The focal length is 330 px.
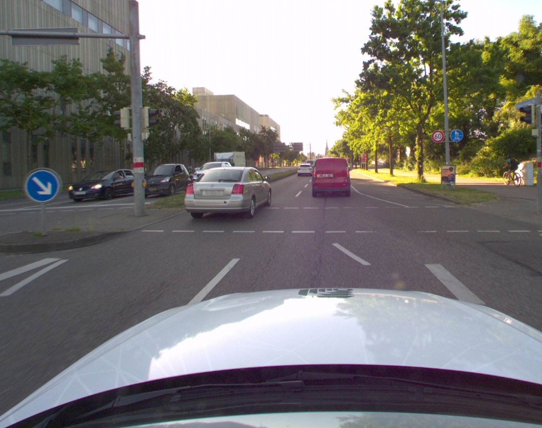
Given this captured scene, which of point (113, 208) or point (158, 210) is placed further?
point (113, 208)

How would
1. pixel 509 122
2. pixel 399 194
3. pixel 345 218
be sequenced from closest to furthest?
pixel 345 218, pixel 399 194, pixel 509 122

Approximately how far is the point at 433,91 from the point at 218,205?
1612cm

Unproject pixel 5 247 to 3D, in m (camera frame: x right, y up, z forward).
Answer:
(-4.51, -0.50, 6.72)

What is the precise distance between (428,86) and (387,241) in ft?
50.5

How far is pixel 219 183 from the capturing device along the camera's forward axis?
28.4 feet

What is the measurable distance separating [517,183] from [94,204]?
20.5 meters

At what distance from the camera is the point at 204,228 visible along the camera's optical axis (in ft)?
28.2

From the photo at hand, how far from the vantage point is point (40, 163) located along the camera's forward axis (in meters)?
34.3

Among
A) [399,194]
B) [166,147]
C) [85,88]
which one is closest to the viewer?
[399,194]

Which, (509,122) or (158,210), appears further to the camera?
(509,122)

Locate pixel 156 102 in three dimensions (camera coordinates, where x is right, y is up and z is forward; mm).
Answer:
(-13413, 13319, 40957)

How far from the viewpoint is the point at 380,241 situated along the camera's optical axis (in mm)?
6697

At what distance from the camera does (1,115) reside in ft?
85.6

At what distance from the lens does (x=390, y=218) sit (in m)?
9.01

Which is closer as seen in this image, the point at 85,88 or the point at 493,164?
the point at 493,164

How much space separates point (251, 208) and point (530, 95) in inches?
1053

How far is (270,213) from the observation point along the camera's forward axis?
10702 mm

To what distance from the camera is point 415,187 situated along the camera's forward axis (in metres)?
17.7

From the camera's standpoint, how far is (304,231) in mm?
7786

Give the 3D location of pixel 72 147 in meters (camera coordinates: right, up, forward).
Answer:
(-20.38, 7.12, 37.87)

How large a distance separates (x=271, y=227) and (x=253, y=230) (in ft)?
1.78

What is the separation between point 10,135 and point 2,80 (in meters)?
9.88
